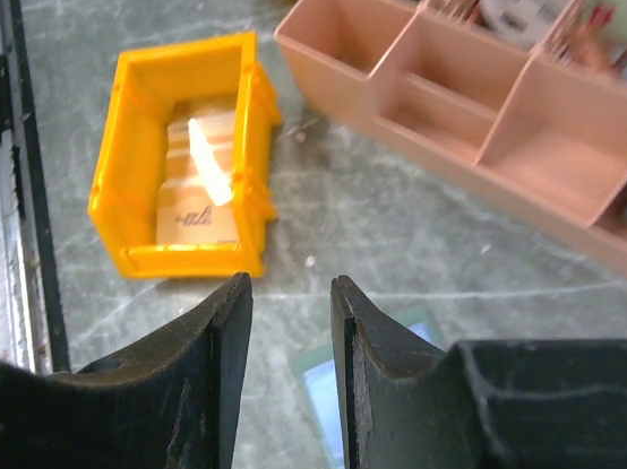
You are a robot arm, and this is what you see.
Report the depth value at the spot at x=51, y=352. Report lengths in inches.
15.0
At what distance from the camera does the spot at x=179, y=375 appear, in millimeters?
74
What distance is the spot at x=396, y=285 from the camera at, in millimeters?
332
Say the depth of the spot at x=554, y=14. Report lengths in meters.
0.352
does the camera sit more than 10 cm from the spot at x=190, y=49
Yes.
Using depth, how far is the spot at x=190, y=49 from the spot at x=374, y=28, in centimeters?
14.2
